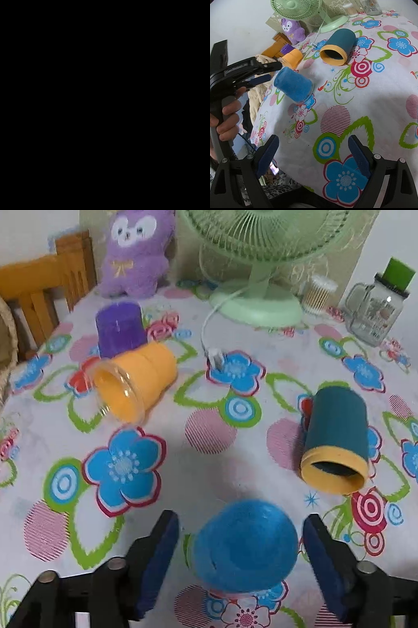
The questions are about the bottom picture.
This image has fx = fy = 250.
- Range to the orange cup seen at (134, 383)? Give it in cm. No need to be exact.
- 21 cm.
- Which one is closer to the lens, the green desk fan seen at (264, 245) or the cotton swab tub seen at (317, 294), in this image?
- The green desk fan, by the look of it.
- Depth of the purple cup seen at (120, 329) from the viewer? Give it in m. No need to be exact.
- About 0.25 m.
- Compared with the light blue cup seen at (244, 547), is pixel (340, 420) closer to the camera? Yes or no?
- no
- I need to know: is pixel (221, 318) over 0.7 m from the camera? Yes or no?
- no
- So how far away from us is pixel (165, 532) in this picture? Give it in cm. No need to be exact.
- 10 cm or so.
